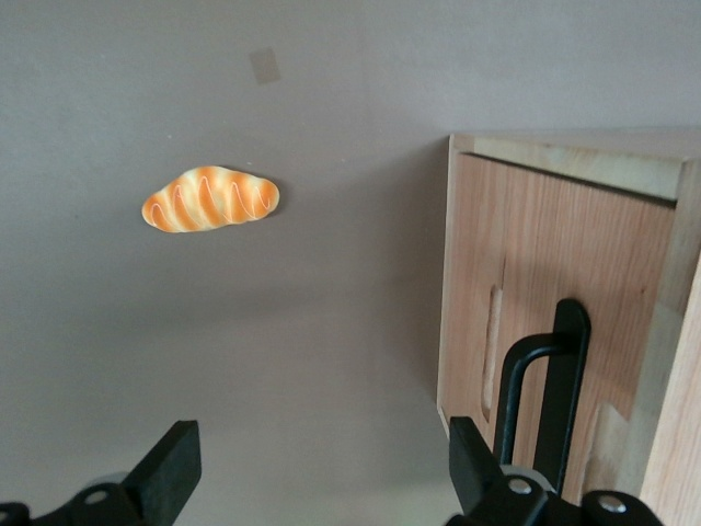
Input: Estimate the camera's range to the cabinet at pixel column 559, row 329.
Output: 23.4 cm
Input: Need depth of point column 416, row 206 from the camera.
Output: 46.3 cm
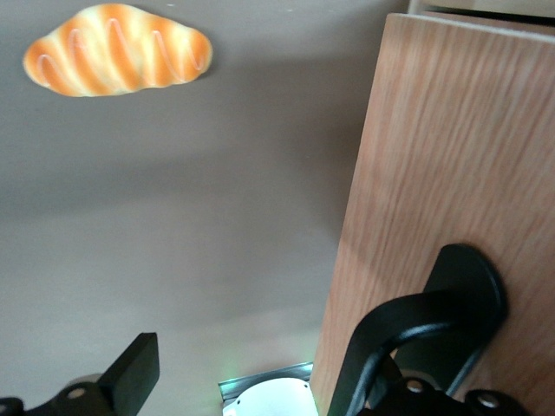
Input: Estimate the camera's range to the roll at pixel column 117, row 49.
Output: 24.3 cm
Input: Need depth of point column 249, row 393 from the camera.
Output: 58.2 cm
